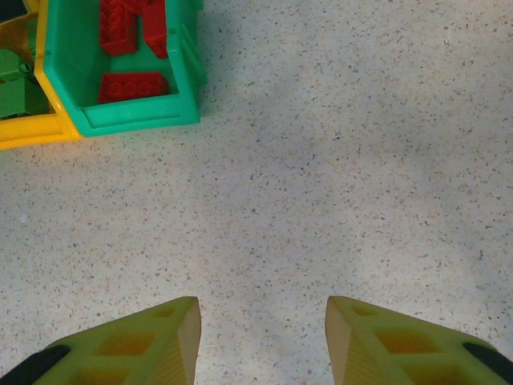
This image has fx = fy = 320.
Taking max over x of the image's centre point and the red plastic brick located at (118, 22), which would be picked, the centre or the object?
the centre
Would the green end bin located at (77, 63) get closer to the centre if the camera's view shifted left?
yes
